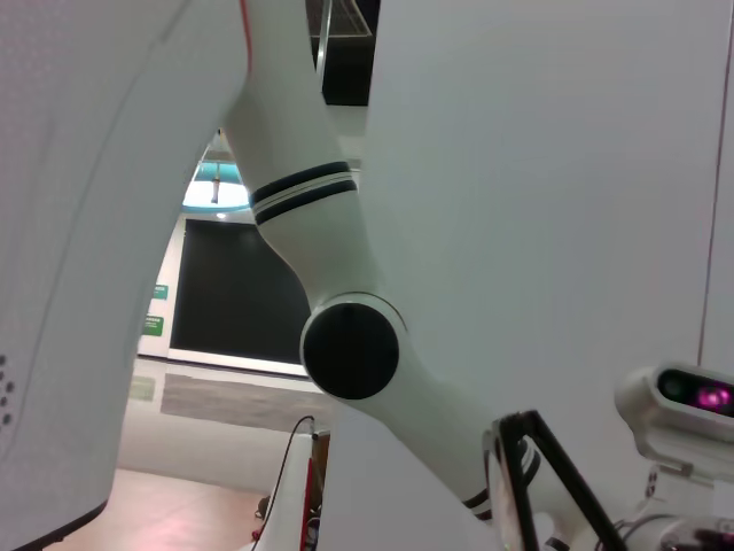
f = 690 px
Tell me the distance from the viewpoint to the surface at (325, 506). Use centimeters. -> Roughly 80.7 cm.
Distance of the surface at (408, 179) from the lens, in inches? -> It's roughly 33.1 in from the lens.
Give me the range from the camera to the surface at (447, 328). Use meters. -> Around 0.803 m.
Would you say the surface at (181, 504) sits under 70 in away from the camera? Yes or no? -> No
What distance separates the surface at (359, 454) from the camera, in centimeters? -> Roughly 81.2 cm from the viewpoint.
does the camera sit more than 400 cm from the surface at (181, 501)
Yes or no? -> No
